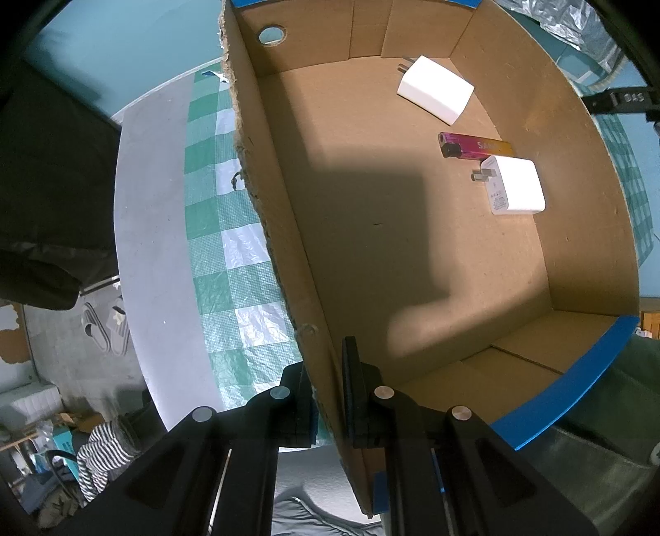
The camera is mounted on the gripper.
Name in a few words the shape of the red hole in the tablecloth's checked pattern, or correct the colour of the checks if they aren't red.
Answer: The checks are green and white.
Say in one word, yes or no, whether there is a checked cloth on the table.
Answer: Yes
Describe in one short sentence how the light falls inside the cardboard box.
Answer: A large dark shadow covers part of the box's inside, while the rest is lit more brightly.
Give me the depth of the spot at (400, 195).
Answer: Around 17.9 centimeters
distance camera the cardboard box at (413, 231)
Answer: Around 17.9 centimeters
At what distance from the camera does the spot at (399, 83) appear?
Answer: Around 18.1 centimeters
